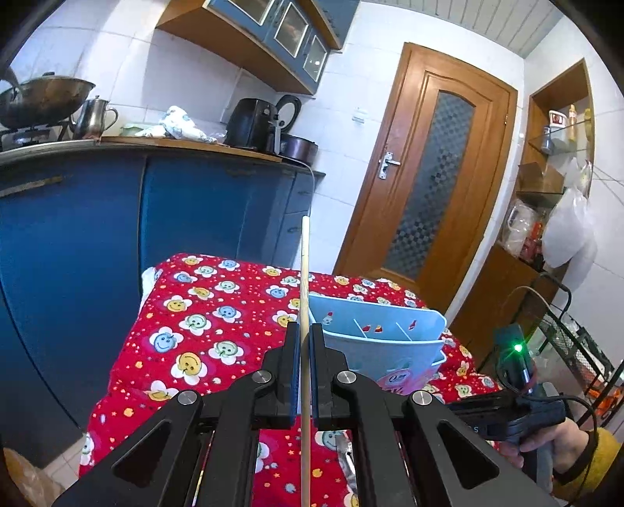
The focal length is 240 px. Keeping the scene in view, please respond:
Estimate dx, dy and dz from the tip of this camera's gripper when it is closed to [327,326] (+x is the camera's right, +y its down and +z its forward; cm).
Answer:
(2.2, 2.7, 11.2)

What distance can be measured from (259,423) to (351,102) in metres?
1.702

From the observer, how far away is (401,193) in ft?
4.453

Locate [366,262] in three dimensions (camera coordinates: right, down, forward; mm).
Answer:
(393, -29, 1563)

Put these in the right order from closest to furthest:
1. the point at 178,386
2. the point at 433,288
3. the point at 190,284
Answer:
the point at 178,386 → the point at 190,284 → the point at 433,288

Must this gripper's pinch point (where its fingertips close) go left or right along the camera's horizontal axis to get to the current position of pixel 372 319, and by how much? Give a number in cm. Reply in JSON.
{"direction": "right", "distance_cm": 7.3}

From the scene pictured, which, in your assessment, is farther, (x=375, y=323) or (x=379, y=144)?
(x=379, y=144)

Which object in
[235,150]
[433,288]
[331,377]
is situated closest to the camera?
[331,377]

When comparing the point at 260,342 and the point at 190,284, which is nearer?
the point at 260,342

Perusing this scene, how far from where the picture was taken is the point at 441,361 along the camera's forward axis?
0.785 ft

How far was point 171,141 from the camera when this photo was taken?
16.64 inches

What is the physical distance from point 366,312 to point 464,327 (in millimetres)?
1348

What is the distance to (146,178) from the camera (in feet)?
1.414

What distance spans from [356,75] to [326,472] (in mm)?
1837

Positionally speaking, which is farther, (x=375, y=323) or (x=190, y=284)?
(x=190, y=284)

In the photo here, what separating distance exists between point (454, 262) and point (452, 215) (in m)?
0.305

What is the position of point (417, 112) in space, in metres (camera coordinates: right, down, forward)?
(0.689, -0.963, 1.154)

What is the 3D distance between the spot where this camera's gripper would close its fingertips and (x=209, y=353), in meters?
0.174

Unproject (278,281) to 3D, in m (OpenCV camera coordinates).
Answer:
(-0.053, 0.028, 0.451)

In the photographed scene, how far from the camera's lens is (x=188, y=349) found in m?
0.239

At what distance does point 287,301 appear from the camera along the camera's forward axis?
0.401 m

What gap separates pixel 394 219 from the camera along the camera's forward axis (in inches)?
56.00

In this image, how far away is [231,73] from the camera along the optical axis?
3.160ft

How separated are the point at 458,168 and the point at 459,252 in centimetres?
54.4

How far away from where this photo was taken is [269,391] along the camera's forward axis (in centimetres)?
7.5

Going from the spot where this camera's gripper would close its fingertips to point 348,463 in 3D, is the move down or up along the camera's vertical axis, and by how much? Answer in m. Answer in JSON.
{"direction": "down", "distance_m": 0.148}

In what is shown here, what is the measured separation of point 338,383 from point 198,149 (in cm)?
61.2
